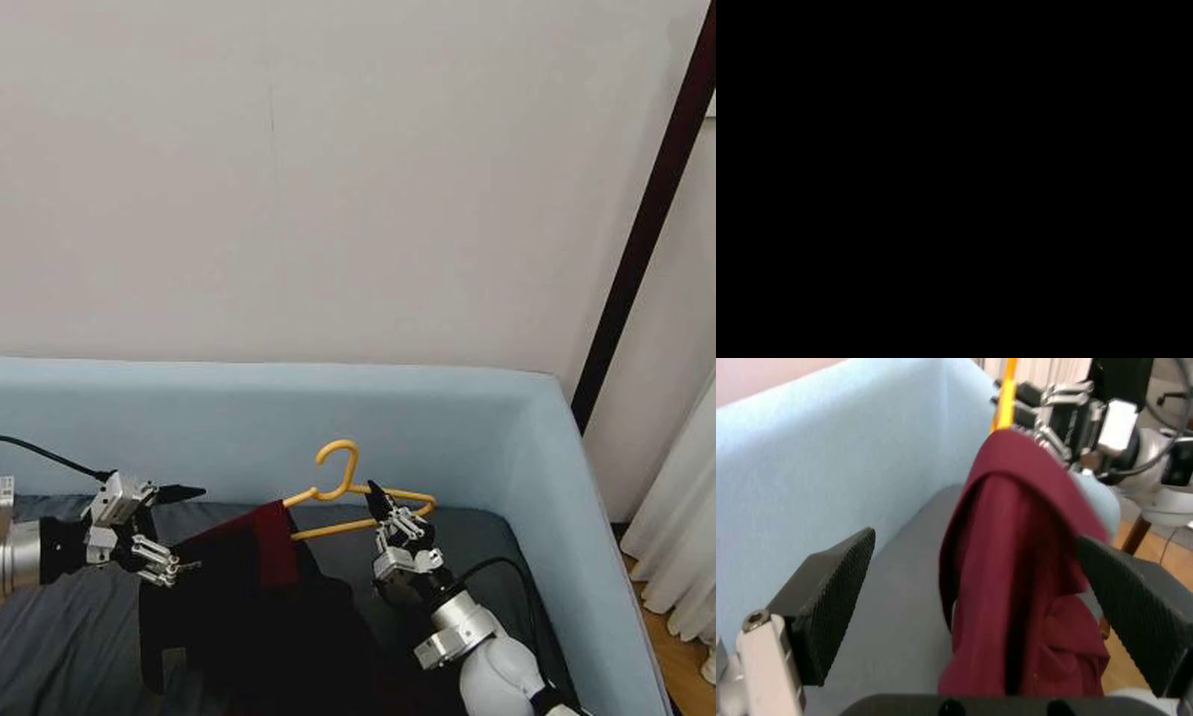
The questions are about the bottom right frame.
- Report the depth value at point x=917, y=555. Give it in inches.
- 28.6 in
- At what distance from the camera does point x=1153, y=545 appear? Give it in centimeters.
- 124.5 cm
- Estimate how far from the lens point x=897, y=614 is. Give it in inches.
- 24.5 in
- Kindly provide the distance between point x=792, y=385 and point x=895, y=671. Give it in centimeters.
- 51.1 cm
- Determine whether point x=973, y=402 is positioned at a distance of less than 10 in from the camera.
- no
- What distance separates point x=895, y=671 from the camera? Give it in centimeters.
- 53.8 cm
